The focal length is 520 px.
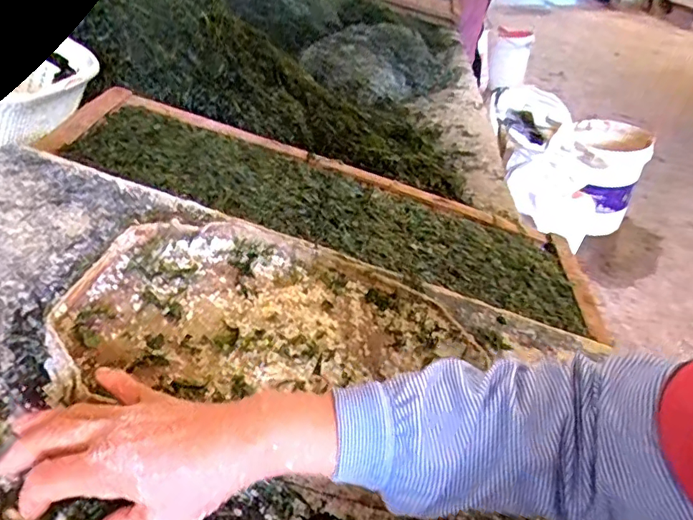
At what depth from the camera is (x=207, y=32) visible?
0.999 metres

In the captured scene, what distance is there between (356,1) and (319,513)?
1.837 meters

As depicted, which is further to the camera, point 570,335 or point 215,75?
point 215,75

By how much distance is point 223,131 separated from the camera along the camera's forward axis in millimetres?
834

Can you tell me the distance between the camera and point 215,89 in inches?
39.40

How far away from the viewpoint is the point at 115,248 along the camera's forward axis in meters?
0.463

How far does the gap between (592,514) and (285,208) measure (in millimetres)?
486

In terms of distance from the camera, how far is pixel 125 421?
0.980ft

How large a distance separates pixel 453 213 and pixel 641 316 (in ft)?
5.051

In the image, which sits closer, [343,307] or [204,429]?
[204,429]

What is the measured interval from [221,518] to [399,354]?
223mm

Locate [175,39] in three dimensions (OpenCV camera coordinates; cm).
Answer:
(-31.8, -41.1, 96.8)

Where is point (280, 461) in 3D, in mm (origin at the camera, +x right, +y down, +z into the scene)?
(-36, 111, 287)

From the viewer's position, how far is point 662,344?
1882 mm

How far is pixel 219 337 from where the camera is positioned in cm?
44.0

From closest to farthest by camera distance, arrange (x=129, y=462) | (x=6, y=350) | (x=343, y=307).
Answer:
1. (x=129, y=462)
2. (x=6, y=350)
3. (x=343, y=307)

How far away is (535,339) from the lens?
1.978ft

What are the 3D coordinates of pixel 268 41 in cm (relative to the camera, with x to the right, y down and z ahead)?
(-16.8, -46.7, 111.1)

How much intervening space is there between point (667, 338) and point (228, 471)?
2057 mm

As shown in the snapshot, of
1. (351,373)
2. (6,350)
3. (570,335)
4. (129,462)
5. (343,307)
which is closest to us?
(129,462)

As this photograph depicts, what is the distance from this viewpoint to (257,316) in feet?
1.557

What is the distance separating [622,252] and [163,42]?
2.320 m

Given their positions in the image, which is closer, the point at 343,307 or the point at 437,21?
the point at 343,307
